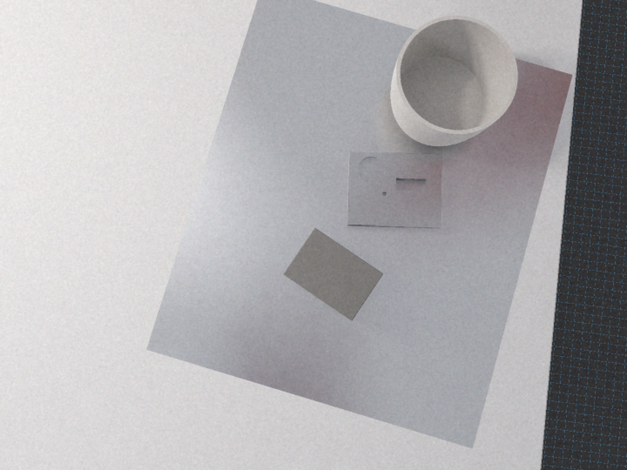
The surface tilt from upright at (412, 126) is 3 deg.
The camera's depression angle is 86 deg.
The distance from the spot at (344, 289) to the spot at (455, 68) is 30.5 centimetres.
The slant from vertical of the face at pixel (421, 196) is 90 deg.
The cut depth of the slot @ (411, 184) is 1.4 centimetres.
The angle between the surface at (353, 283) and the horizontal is 0 deg.
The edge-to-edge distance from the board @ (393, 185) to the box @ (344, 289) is 2.8 centimetres.
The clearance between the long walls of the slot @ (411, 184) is 1.4 centimetres.
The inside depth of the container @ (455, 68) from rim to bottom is 7.9 centimetres.
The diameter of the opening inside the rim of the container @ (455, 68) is 12.0 centimetres.
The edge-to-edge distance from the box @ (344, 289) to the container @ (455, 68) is 15.2 centimetres.
